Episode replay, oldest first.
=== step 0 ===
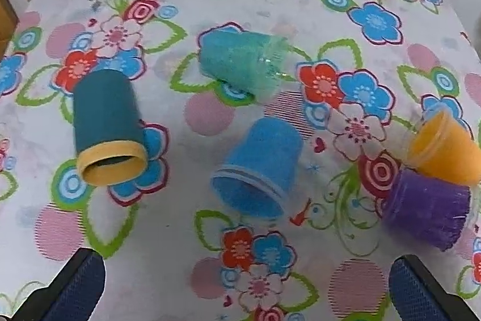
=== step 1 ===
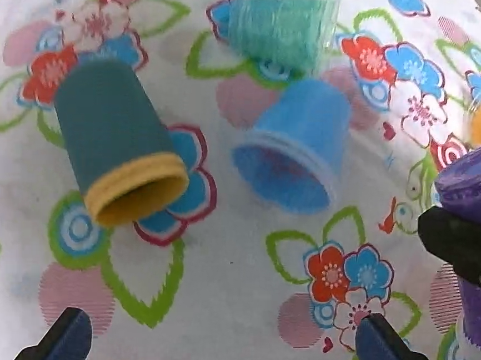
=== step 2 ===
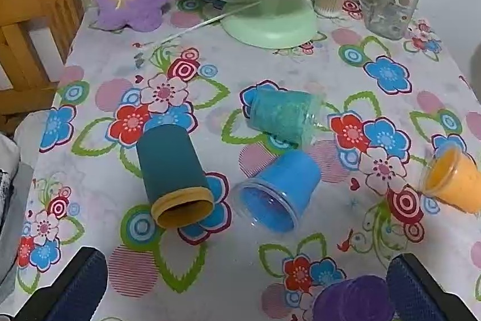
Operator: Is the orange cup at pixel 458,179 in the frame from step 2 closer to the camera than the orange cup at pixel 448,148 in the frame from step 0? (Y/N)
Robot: N
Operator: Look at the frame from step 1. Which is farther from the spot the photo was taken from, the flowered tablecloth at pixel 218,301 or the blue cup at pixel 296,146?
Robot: the flowered tablecloth
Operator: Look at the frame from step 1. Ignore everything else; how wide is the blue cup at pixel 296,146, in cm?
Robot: roughly 5.8 cm
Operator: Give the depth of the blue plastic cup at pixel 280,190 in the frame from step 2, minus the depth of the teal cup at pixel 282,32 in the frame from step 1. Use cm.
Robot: 10.7 cm
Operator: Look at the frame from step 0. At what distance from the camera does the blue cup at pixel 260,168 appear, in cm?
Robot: roughly 27.2 cm
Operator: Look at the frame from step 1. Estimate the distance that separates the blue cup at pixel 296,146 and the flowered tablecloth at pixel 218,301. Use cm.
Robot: roughly 11.5 cm
